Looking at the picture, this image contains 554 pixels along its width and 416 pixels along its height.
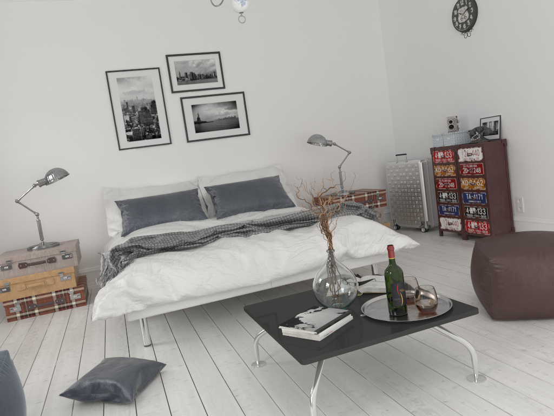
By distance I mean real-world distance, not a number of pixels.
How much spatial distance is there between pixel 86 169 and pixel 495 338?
4.07 m

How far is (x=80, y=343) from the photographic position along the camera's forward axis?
3.28 meters

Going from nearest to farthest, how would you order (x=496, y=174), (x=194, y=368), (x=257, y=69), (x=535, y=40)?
(x=194, y=368) → (x=535, y=40) → (x=496, y=174) → (x=257, y=69)

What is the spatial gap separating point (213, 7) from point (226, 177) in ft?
6.16

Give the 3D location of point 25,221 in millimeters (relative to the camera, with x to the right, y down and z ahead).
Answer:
(-2479, 136, 4732)

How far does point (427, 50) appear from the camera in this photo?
5.20m

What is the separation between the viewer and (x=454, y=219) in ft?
15.8

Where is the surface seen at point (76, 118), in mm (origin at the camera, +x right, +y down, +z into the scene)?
(-2026, -897, 4837)

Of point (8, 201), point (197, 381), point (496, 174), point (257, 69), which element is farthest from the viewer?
point (257, 69)

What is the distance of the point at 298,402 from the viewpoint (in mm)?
2072

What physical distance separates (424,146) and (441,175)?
0.73m

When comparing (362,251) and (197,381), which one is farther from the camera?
(362,251)

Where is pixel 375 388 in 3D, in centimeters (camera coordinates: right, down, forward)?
(43, 79, 210)

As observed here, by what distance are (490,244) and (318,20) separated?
3822 mm

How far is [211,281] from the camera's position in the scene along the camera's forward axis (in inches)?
117

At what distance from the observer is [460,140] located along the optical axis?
15.3 feet

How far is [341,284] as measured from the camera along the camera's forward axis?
2.15 m

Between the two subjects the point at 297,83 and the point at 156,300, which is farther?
the point at 297,83

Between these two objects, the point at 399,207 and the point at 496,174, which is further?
the point at 399,207

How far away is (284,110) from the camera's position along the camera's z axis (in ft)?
18.3

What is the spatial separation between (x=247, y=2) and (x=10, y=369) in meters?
2.34

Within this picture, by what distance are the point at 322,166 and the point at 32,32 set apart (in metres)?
3.35

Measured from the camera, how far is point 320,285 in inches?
85.8
